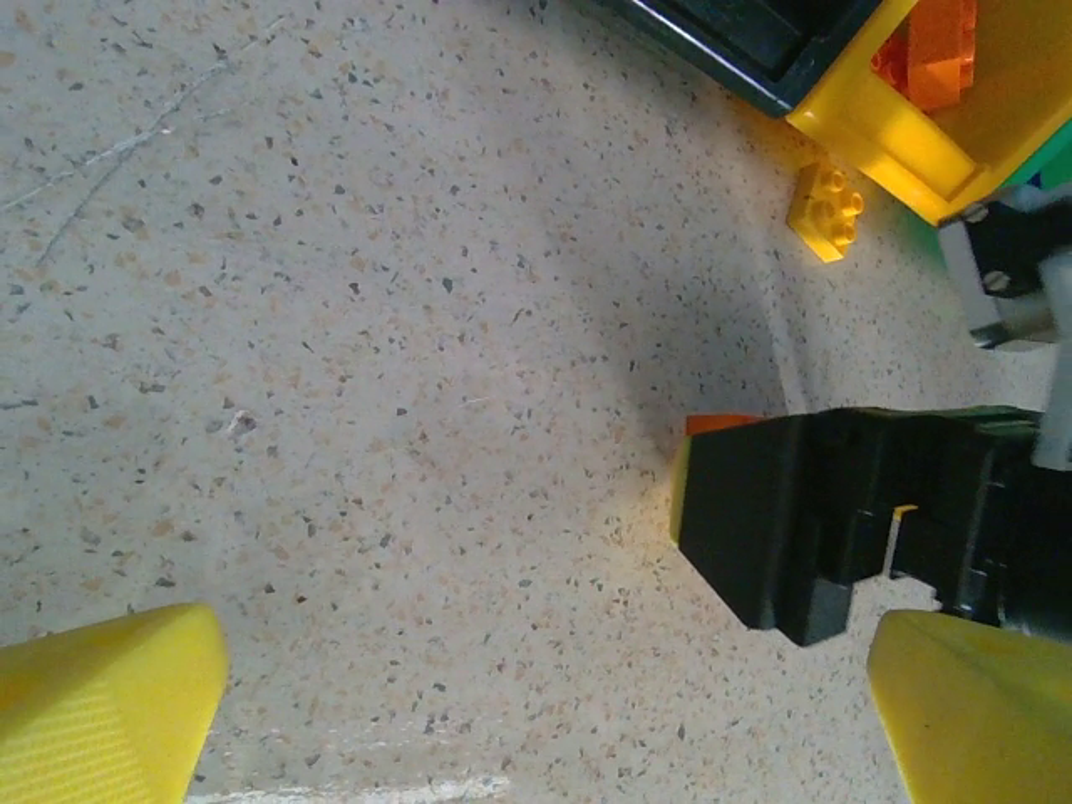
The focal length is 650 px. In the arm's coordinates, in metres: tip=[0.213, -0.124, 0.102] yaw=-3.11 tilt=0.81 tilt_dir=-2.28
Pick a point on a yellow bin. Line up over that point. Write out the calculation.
Yellow bin: pixel (943, 159)
Going straight down, the gripper lands at: (340, 558)
Gap right in the image ≈ 0.234 m
Gap up in the image ≈ 0.152 m
Image right, in the arm's axes = (cos(yaw), sin(yaw)) = (cos(-3.11), sin(-3.11)) = (-1.000, -0.032)
Image up, in the arm's axes = (-sin(yaw), cos(yaw)) = (0.032, -1.000)
Move = gap right × image right + gap up × image up = 0.234 × (-1.000, -0.032) + 0.152 × (0.032, -1.000) = (-0.229, -0.159) m
Target = tip + move = (0.213, -0.124) + (-0.229, -0.159) = (-0.016, -0.283) m
Distance to move = √((-0.229)² + (-0.159)²) = 0.279 m
Lined up already (within 0.02 m)? 0.279 ≥ 0.02, so no
